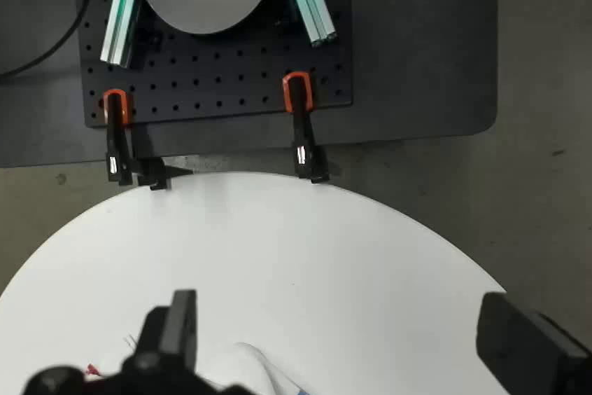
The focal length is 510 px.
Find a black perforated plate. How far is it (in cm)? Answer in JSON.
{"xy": [196, 78], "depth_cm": 55.9}
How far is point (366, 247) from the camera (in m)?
0.638
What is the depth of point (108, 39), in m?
0.553
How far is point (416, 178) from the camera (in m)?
1.341
